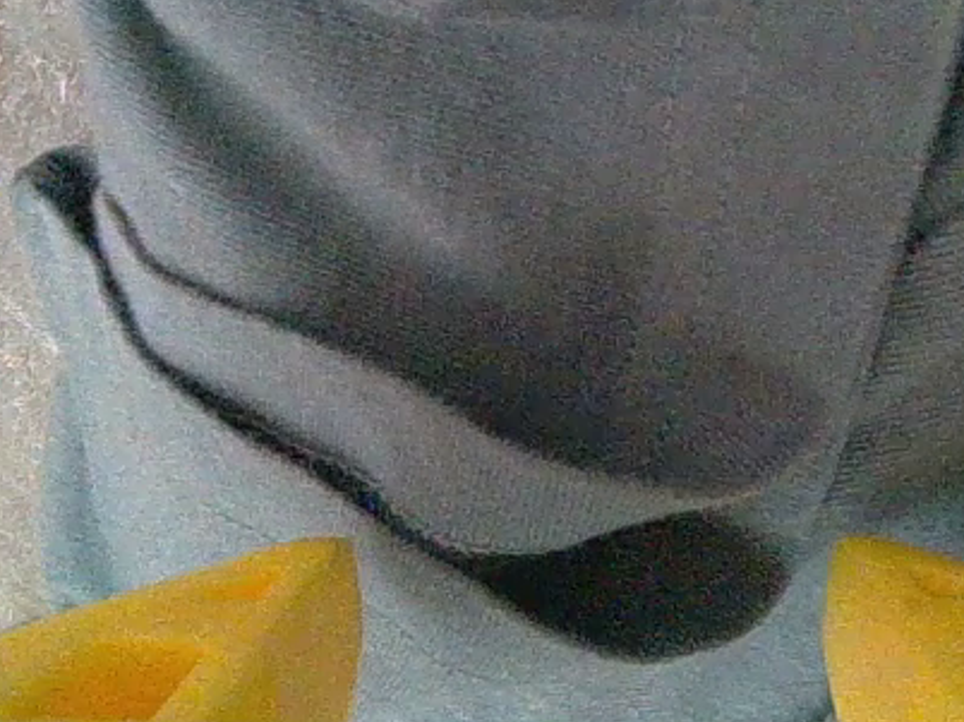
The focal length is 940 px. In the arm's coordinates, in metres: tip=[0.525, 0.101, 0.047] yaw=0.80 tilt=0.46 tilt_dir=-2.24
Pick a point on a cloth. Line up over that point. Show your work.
Cloth: at (708, 116)
Spot straight below the gripper: (598, 567)
Offset right in the picture ≈ 0.004 m
Offset up in the picture ≈ 0.044 m
Picture right, in the arm's axes = (cos(yaw), sin(yaw)) = (cos(0.80), sin(0.80)) = (0.697, 0.717)
Picture up, in the arm's axes = (-sin(yaw), cos(yaw)) = (-0.717, 0.697)
Move = offset right * picture right + offset up * picture up = 0.004 * (0.697, 0.717) + 0.044 * (-0.717, 0.697) = (-0.029, 0.034) m
New position = tip + move = (0.525, 0.101) + (-0.029, 0.034) = (0.496, 0.135) m
Distance to move = sqrt((-0.029)^2 + 0.034^2) = 0.045 m
Already lined up (within 0.02 m)? 0.045 >= 0.02, so no
